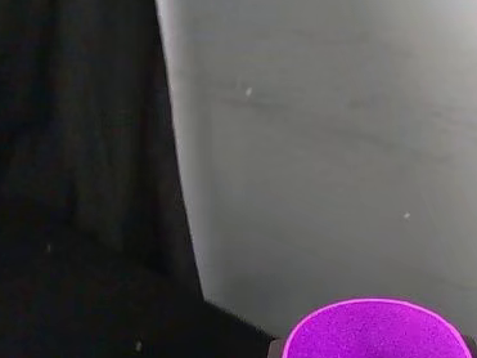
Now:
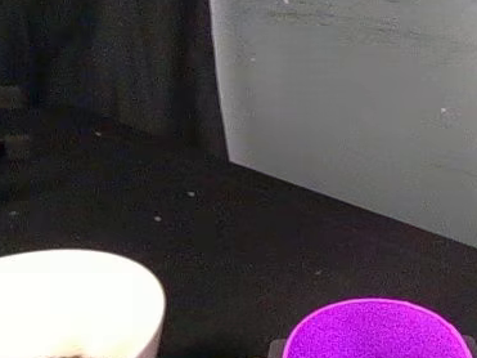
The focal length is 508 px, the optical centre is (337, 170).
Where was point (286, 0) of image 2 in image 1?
[249, 92]
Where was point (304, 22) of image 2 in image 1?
[267, 115]
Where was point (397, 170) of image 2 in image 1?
[362, 268]
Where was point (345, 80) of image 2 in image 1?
[309, 175]
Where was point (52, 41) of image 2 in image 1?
[5, 134]
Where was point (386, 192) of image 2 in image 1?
[351, 288]
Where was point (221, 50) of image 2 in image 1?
[185, 132]
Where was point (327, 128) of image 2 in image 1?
[291, 219]
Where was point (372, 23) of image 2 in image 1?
[335, 124]
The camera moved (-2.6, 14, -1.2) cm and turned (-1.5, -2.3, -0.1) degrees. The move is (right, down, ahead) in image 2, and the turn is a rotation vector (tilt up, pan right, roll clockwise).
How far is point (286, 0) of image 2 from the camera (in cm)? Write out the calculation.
In image 1: (249, 92)
Lens distortion: small
Without the rotation = (249, 92) rotated by (1.5, 2.3, 0.1) degrees = (270, 79)
Disparity in y = 79 − 0 = 79 px
Pixels from centre = 79 − 170 = -91 px
Depth = (focal length × move down − pixels from centre × move ahead) / disparity = (508 × 14 − (-91) × (-1.2)) / 79 = (7112 − 109.2) / 79 = 7002.8 / 79 = 88.6 cm
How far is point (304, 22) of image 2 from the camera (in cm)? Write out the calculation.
In image 1: (267, 115)
Lens distortion: small
Without the rotation = (267, 115) rotated by (1.5, 2.3, 0.1) degrees = (288, 102)
Disparity in y = 102 − 22 = 80 px
Pixels from centre = 102 − 170 = -68 px
Depth = (focal length × move down − pixels from centre × move ahead) / disparity = (508 × 14 − (-68) × (-1.2)) / 80 = (7112 − 81.6) / 80 = 7030.4 / 80 = 87.9 cm
